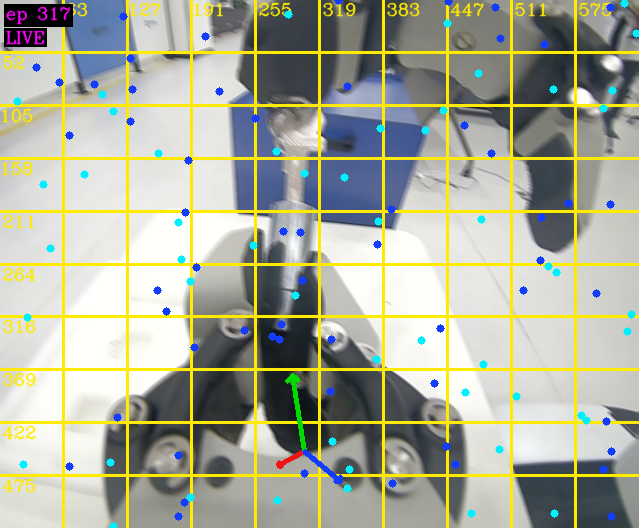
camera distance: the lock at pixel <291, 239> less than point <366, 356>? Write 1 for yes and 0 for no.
0
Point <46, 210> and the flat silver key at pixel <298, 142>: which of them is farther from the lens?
Point <46, 210>
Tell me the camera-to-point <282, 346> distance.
~10.9 centimetres
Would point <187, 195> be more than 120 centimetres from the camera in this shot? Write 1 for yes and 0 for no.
1
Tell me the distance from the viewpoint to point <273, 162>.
~68.0 centimetres
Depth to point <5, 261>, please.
~121.2 centimetres
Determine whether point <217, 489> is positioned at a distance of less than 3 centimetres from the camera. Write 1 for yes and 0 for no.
0
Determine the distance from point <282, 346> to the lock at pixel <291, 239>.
~4.2 centimetres
